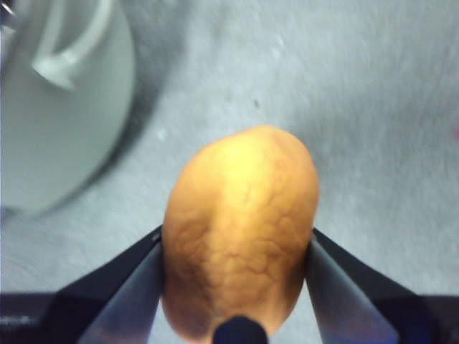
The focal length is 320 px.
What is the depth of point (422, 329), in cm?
6.1
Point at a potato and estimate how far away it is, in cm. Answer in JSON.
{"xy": [240, 229], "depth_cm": 9.3}
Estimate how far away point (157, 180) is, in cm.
28.4
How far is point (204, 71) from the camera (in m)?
0.292
